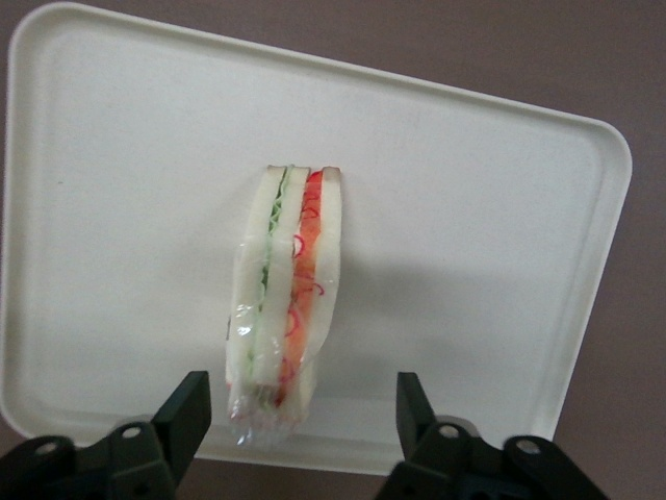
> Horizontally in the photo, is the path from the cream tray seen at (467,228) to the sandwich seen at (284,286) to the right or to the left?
Left
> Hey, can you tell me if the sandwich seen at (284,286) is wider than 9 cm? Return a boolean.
False
